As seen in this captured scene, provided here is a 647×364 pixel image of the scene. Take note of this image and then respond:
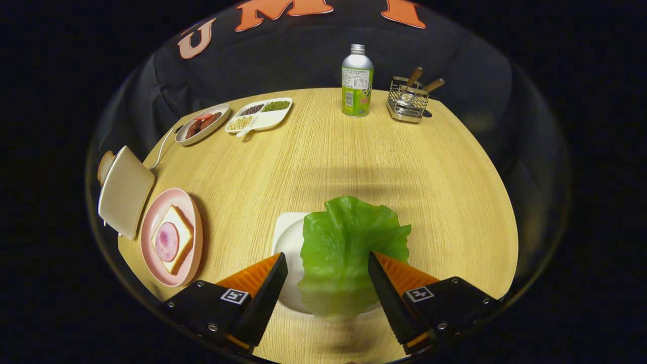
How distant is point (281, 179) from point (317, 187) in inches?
2.34

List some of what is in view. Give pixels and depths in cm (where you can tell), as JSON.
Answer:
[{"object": "oval dish", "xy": [202, 124], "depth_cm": 35.7}, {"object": "wire holder", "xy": [408, 99]}, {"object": "white tray", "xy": [288, 237], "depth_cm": 18.8}, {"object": "white cord", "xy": [159, 157]}, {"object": "white divided dish", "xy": [260, 115], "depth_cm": 34.0}, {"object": "green lettuce leaf", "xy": [349, 242], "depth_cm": 14.2}]

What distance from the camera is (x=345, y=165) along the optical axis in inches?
9.93

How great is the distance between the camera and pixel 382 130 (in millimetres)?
300

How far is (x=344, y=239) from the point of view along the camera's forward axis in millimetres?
142

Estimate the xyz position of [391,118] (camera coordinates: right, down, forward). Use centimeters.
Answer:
(14.4, -18.3, 32.8)

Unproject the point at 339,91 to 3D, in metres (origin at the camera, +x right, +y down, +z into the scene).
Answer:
(0.035, -0.339, 0.423)

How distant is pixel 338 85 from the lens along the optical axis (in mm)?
503

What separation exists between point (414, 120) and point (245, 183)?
37.3 cm

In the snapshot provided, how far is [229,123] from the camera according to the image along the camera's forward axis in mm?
337

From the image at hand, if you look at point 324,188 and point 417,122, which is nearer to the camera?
point 324,188

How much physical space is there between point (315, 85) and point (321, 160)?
474mm

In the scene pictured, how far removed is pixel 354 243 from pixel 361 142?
0.208m

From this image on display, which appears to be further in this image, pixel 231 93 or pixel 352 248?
pixel 231 93

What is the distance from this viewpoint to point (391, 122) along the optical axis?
12.52 inches

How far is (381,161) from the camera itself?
9.98 inches

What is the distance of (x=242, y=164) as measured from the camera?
27.1cm

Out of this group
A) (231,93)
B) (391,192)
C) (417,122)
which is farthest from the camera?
(231,93)
